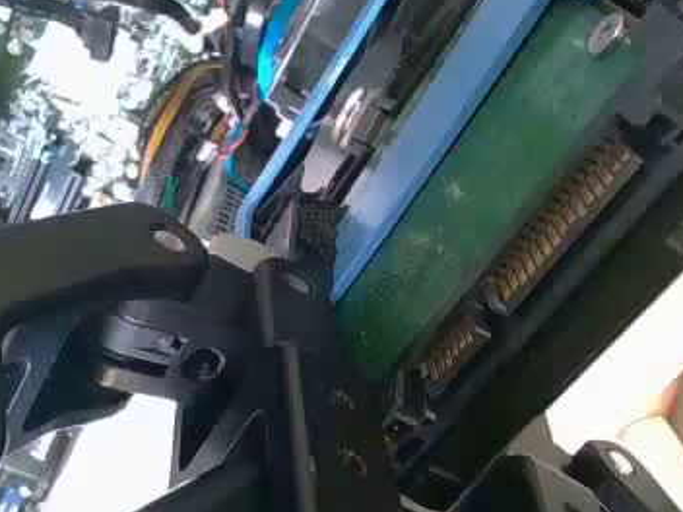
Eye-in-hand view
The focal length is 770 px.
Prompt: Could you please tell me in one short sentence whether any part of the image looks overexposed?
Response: Yes, several bright areas are washed out to white.

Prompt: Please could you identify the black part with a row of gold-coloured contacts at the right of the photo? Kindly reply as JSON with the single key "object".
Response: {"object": "connector"}

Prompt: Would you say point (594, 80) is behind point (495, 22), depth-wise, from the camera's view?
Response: No.

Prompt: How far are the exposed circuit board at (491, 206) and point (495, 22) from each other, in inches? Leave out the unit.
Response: 1.3

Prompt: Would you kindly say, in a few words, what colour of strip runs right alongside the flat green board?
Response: A blue strip

